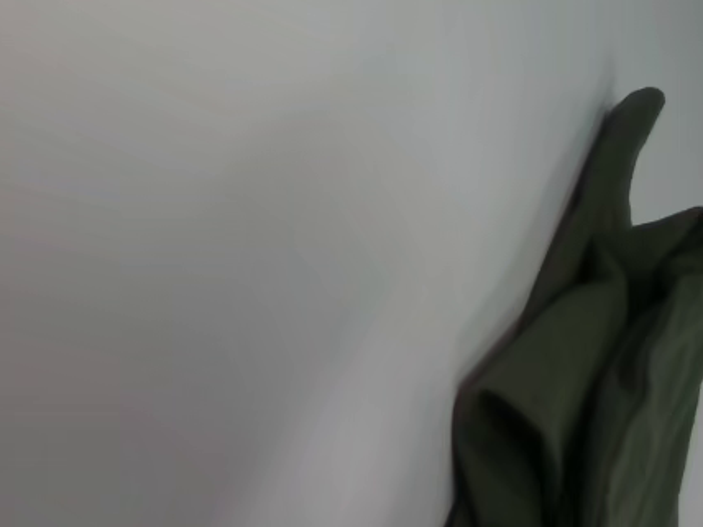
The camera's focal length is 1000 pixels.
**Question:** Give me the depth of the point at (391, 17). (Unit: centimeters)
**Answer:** 16.7

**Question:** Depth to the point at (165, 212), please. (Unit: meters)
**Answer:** 0.111

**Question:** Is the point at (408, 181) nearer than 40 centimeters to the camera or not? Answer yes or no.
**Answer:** Yes.

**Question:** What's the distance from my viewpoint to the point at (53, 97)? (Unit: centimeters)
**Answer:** 9.7

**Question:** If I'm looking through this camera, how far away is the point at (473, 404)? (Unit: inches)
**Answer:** 8.6

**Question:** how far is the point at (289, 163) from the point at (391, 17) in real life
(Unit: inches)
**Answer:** 1.6

